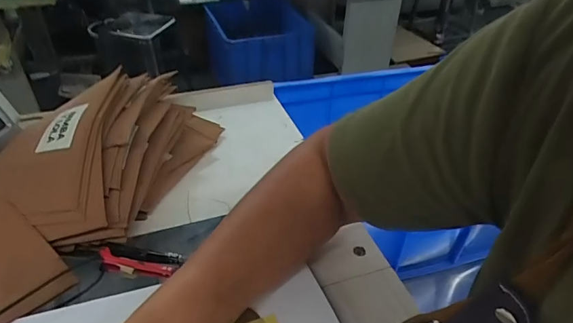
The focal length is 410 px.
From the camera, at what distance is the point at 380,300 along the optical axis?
360 mm

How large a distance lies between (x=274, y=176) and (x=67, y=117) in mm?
236

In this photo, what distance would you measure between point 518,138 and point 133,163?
0.344m

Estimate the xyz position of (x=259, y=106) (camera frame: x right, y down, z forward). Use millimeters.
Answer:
(-40, -82, 611)

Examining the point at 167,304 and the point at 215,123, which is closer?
the point at 167,304

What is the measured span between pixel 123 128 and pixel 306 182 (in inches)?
8.25

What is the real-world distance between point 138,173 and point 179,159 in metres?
0.084

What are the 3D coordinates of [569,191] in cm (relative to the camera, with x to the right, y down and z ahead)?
(13.5, 1.4, 19.4)

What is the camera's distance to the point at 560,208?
0.645 feet

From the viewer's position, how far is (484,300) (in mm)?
218

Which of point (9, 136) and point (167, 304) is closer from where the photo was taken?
point (167, 304)

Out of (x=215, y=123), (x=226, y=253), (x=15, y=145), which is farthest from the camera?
(x=215, y=123)

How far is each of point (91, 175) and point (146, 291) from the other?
123mm

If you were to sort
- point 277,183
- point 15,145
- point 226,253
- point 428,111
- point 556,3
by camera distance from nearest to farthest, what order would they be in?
1. point 556,3
2. point 428,111
3. point 226,253
4. point 277,183
5. point 15,145

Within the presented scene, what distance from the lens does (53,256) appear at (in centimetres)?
36.0

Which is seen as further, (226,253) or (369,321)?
(369,321)

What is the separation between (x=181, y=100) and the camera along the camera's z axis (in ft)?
2.045

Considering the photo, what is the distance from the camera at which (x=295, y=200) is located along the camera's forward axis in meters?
0.331

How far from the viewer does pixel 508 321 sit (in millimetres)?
206

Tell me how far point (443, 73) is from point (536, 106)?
0.222 ft

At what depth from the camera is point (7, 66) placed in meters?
1.700

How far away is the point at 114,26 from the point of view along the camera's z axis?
2.056 metres

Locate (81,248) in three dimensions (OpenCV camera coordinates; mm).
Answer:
(-193, 81, 385)
